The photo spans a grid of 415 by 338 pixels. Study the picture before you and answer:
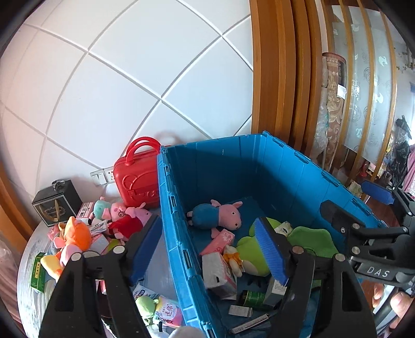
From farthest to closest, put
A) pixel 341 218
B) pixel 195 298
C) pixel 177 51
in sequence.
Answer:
pixel 177 51 > pixel 195 298 > pixel 341 218

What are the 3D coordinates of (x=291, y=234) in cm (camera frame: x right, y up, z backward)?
(23.9, -16.5, -38.8)

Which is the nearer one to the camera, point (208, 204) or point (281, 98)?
point (208, 204)

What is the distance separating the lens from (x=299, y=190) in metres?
0.422

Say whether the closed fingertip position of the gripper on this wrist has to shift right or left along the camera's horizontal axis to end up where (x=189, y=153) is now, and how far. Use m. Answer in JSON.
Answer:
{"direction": "left", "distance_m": 0.057}

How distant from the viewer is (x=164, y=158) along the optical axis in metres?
0.408

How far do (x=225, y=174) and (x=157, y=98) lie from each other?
418mm

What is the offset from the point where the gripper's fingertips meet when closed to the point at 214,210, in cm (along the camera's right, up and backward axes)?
(2.5, -8.5, -40.9)

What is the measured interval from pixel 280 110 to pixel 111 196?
0.950 m

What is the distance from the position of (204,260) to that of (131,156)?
1.416 ft

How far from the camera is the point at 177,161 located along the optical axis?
0.525 m

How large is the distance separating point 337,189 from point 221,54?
68.3cm

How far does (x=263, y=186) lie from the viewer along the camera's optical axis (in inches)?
23.90

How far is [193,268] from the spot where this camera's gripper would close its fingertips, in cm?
9.1

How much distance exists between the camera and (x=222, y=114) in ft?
2.373

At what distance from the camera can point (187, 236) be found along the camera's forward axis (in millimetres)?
227

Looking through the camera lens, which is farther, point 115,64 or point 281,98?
point 281,98

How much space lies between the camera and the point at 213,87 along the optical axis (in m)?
0.637

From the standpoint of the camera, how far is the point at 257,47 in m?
0.499

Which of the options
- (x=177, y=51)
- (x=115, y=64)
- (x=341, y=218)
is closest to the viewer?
(x=341, y=218)

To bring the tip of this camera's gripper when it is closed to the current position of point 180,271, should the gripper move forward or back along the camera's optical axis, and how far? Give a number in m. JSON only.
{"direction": "forward", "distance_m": 0.043}

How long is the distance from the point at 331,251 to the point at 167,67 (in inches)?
32.70

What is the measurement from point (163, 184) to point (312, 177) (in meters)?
0.382

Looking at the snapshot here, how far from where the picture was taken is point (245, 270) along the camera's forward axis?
0.365 meters

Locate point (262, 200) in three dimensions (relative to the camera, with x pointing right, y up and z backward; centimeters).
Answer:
(22.7, -10.2, -62.5)

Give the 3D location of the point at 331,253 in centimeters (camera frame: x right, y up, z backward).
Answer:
(32.3, -20.1, -28.1)

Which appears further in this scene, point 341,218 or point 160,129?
point 160,129
